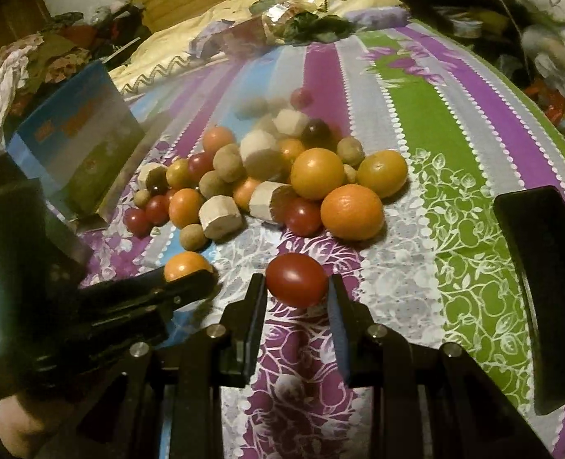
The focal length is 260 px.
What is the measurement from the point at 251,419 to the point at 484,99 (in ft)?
1.212

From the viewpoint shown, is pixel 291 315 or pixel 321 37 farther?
pixel 321 37

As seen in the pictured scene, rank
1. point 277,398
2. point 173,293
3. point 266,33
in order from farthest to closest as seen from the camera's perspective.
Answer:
1. point 266,33
2. point 173,293
3. point 277,398

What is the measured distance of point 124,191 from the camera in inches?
11.44

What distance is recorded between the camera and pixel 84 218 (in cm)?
27.1

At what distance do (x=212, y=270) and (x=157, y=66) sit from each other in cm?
78.0

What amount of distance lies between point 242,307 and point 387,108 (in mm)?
250

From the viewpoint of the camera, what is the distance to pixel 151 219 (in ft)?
0.830

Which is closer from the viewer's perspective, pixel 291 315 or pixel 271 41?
pixel 291 315

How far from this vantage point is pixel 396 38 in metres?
0.349

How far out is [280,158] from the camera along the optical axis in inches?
7.75

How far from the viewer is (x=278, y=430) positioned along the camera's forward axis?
0.112 m

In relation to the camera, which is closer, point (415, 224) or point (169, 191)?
point (415, 224)

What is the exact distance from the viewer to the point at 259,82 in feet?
1.285

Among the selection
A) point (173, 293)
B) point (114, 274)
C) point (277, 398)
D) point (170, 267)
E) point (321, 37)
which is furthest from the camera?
point (321, 37)

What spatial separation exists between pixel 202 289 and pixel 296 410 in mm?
103

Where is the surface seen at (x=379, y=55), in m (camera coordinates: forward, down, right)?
(0.309, -0.273, 0.150)

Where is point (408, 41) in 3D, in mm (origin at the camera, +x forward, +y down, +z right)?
(318, -334, 221)

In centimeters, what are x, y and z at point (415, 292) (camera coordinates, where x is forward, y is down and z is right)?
(13.9, 3.9, 8.2)

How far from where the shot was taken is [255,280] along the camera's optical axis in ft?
0.377

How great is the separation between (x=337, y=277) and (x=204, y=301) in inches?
4.53

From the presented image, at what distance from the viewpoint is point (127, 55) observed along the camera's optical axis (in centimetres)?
115.5

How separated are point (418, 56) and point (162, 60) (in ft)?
2.551
